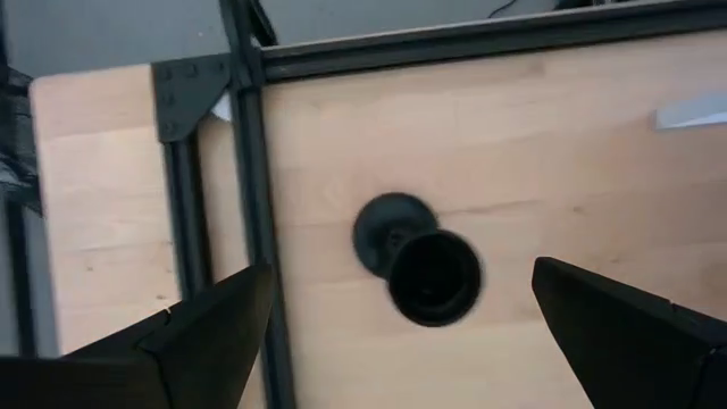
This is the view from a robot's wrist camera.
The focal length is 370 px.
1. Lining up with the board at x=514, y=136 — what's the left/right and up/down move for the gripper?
Pointing the fingers straight at the board at x=514, y=136 calls for a shift of 10.2 centimetres to the right and 1.1 centimetres up.
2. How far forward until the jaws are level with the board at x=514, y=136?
Projected onto the approach axis, the distance from the fingertips to the board at x=514, y=136 comes to 18.7 centimetres.
